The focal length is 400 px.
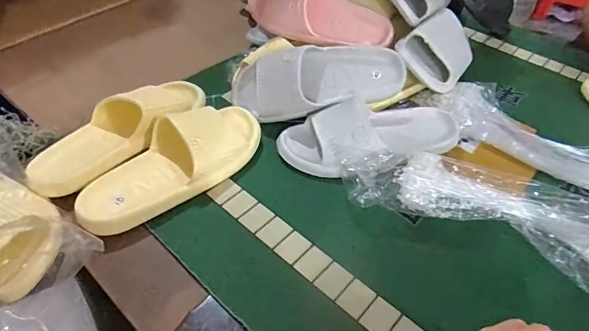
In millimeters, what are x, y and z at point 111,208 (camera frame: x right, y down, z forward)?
(-218, 51, 473)

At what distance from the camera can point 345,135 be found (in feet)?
1.780

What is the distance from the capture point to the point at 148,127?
54.2 centimetres

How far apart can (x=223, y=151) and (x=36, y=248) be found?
0.235 meters

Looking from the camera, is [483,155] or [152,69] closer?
[483,155]

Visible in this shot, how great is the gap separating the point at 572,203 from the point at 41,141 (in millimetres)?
706

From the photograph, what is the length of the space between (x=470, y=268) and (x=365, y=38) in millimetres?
417

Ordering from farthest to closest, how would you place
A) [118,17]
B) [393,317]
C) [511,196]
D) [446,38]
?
[118,17] > [446,38] > [511,196] > [393,317]

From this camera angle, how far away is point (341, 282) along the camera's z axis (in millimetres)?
441

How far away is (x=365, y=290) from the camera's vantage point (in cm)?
43.5

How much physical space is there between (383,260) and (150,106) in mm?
365

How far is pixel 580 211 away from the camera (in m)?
0.460

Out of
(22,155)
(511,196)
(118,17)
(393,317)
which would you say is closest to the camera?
(393,317)

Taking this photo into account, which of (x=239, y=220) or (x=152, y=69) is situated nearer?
(x=239, y=220)

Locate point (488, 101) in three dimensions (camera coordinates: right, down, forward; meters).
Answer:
(0.318, -0.105, 0.653)

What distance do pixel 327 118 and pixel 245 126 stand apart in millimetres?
117

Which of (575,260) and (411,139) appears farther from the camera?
(411,139)

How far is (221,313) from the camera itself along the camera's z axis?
41.4cm

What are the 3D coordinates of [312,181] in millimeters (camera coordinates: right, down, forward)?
(25, 22, 557)

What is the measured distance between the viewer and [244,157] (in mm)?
552

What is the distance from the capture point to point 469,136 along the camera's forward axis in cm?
62.0

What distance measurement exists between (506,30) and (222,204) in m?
0.721

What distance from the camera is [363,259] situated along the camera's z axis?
47.8cm
